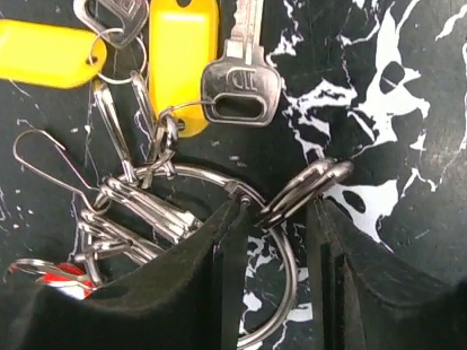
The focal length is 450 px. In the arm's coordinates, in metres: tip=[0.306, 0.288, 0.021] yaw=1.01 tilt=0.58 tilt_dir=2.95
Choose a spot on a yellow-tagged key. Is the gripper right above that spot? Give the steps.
Yellow-tagged key: at (36, 54)
Going straight down, the gripper lands at: (265, 195)
Error right in the picture ≈ -0.072 m
Error up in the picture ≈ 0.047 m
Picture right, in the arm's axes = (cos(yaw), sin(yaw)) = (cos(1.01), sin(1.01)) = (0.532, 0.847)
Picture up, in the arm's axes = (-sin(yaw), cos(yaw)) = (-0.847, 0.532)
Move = error right × picture right + error up × picture up = -0.072 × (0.532, 0.847) + 0.047 × (-0.847, 0.532) = (-0.078, -0.036) m
Target = tip + move = (0.306, 0.288) + (-0.078, -0.036) = (0.228, 0.252) m
Length of the move = √((-0.078)² + (-0.036)²) = 0.086 m
Lined up (within 0.02 m)? 0.086 ≥ 0.02, so no
